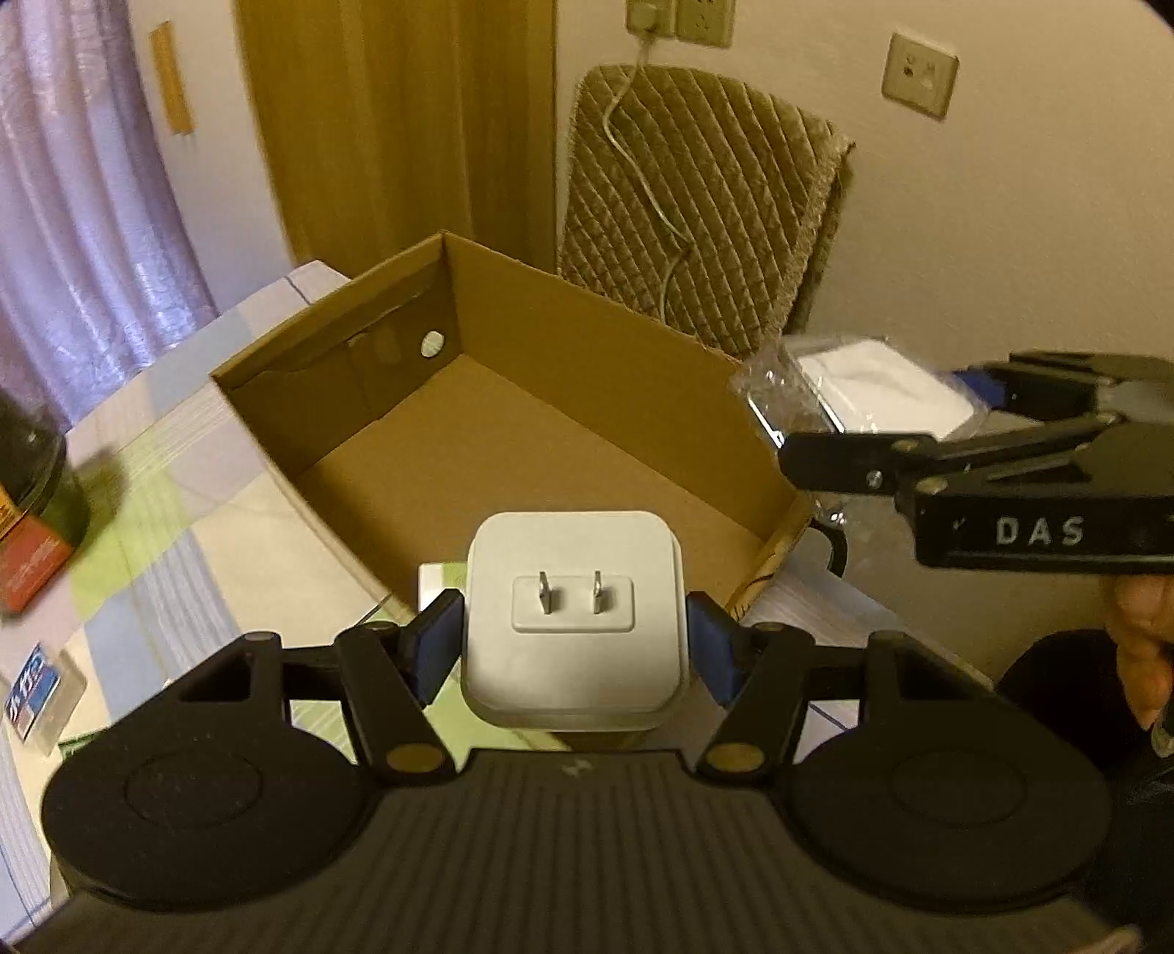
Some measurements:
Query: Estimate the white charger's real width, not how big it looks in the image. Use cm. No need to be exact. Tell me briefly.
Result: The white charger has a width of 5 centimeters.
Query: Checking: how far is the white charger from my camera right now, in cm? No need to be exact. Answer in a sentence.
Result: The distance between the camera and the white charger comes out to 13 centimeters.
